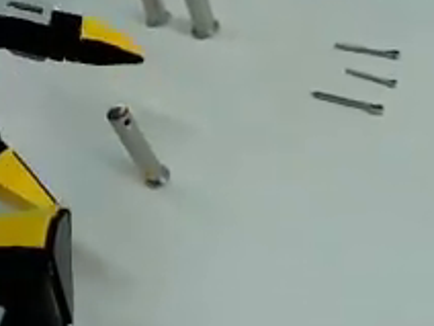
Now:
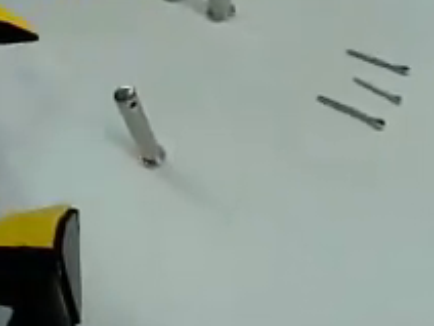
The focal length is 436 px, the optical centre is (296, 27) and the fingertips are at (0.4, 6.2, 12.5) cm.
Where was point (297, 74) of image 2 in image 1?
[289, 76]
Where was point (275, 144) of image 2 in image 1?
[274, 146]
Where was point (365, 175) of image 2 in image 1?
[364, 163]
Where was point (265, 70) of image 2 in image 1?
[255, 77]
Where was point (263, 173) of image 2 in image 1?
[265, 175]
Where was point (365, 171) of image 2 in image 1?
[364, 158]
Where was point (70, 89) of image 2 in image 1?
[66, 119]
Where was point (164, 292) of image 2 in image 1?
[179, 304]
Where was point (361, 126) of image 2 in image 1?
[358, 114]
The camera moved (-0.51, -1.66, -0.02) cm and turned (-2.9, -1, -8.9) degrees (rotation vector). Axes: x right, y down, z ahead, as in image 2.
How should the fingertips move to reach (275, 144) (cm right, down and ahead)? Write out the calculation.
In image 1: (274, 146)
Lens distortion: small
Corrected for the turn = (274, 146) rotated by (2.9, 1, 8.9) degrees = (266, 118)
Shift in y = 118 − 144 = -26 px
Pixels from centre = 118 − 27 = 91 px
Depth = (focal length × move down − pixels from centre × move ahead) ÷ shift = (436 × (-1.66) − 91 × (-0.02)) ÷ (-26) = (-723.76 − (-1.82)) ÷ (-26) = -721.94 ÷ (-26) = 27.8 cm
Right of the camera ≈ -1.4 cm
Down from the camera ≈ 7.6 cm
From the fingertips = (right, down, depth) − fingertips = (-1.4, 7.6, 27.8) − (0.4, 6.2, 12.5) = (-1.8, 1.4, 15.3) cm
Between the fingers? no
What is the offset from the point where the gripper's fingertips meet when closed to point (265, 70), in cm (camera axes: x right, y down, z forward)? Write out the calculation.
In image 1: (255, 77)
Lens distortion: small
Corrected for the turn = (255, 77) rotated by (2.9, 1, 8.9) degrees = (257, 48)
Shift in y = 48 − 70 = -22 px
Pixels from centre = 48 − 27 = 21 px
Depth = (focal length × move down − pixels from centre × move ahead) ÷ shift = (436 × (-1.66) − 21 × (-0.02)) ÷ (-22) = (-723.76 − (-0.42)) ÷ (-22) = -723.34 ÷ (-22) = 32.9 cm
Right of the camera = (x − centre x) × depth ÷ focal length = (265 − 296) × 32.9 ÷ 436 = -2.3 cm
Down from the camera = (y − centre y) × depth ÷ focal length = (70 − 27) × 32.9 ÷ 436 = 3.2 cm
From the fingertips = (right, down, depth) − fingertips = (-2.3, 3.2, 32.9) − (0.4, 6.2, 12.5) = (-2.7, -3.0, 20.4) cm
Between the fingers? no
